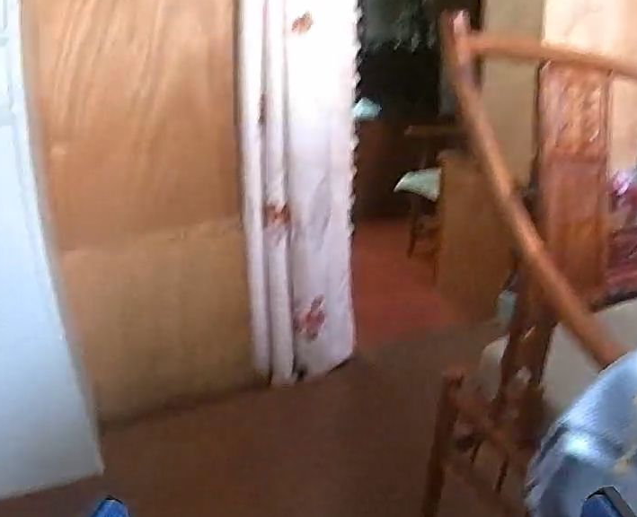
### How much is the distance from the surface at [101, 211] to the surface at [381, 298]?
4.2 ft

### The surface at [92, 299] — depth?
4.7 ft

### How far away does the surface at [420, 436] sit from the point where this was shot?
4.4 ft

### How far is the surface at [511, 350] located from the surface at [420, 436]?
2.4 ft

